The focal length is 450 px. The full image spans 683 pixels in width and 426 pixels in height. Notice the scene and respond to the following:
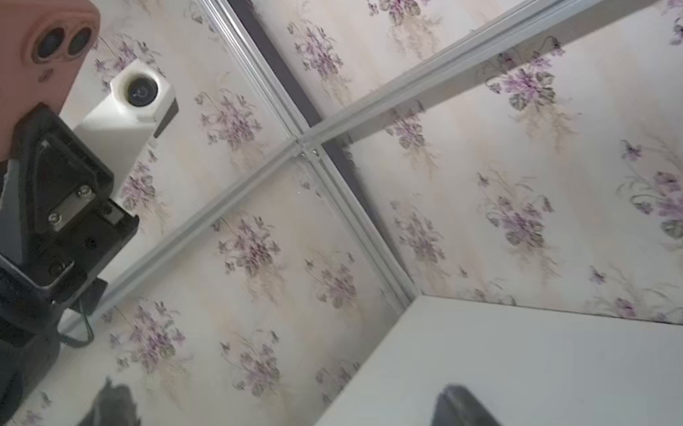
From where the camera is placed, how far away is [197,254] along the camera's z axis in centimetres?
81.3

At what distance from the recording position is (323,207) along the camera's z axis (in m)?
0.955

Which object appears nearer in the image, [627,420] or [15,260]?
[15,260]

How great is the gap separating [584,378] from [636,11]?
39.4 centimetres

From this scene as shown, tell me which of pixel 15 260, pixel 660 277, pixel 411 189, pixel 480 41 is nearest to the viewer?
pixel 15 260

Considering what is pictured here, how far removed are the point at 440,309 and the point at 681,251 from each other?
1.300ft

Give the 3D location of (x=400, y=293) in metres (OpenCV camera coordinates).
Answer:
(0.115, 0.151, 1.003)

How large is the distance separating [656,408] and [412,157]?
44.8 centimetres

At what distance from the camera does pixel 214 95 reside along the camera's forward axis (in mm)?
847

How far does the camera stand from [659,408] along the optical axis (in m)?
0.531

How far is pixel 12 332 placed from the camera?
0.950ft

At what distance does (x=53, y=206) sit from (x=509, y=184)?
62.5 centimetres

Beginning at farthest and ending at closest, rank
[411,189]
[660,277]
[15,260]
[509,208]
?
[411,189] → [509,208] → [660,277] → [15,260]

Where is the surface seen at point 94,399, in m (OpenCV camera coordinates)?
(-0.394, 0.275, 0.710)

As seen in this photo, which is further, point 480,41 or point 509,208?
point 509,208

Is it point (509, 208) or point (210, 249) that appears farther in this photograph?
point (210, 249)

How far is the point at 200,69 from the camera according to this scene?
0.834m

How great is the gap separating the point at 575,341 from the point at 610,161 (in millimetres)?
227

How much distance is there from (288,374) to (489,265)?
1.337 ft

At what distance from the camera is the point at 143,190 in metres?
0.769

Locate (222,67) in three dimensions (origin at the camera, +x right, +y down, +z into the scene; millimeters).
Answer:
(-240, -276, 858)

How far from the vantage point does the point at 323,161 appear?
92.1 cm

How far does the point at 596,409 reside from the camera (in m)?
0.569
